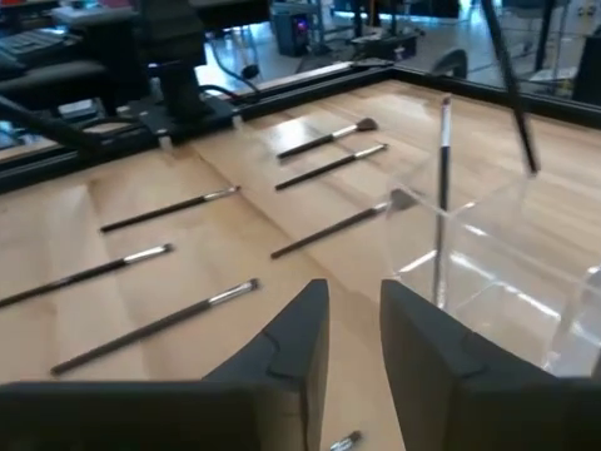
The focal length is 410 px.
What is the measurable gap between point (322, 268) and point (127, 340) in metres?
0.14

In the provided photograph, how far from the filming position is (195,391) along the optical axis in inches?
1.37

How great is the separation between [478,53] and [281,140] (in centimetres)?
401.3

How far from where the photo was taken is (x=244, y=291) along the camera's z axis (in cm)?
29.9

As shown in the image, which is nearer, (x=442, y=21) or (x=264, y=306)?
(x=264, y=306)

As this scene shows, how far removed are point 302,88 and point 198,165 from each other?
0.26 metres

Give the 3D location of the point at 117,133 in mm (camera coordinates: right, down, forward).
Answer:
(-251, -126, 566)

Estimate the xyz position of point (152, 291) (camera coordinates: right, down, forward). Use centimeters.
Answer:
(-11.3, 5.0, 31.3)

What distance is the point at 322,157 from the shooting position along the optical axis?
48.1 centimetres

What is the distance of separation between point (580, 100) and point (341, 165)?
2.14 metres

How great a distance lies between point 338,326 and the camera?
0.26m

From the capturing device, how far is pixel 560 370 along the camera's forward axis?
21.5 centimetres

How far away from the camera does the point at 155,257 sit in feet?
1.14

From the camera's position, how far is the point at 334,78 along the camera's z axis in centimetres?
73.2

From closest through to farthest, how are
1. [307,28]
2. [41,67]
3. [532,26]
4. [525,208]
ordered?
1. [525,208]
2. [41,67]
3. [532,26]
4. [307,28]

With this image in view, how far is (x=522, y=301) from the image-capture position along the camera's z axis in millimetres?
259

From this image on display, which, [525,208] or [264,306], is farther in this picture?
[525,208]

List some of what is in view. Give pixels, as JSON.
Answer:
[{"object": "slim brush", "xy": [443, 163]}]
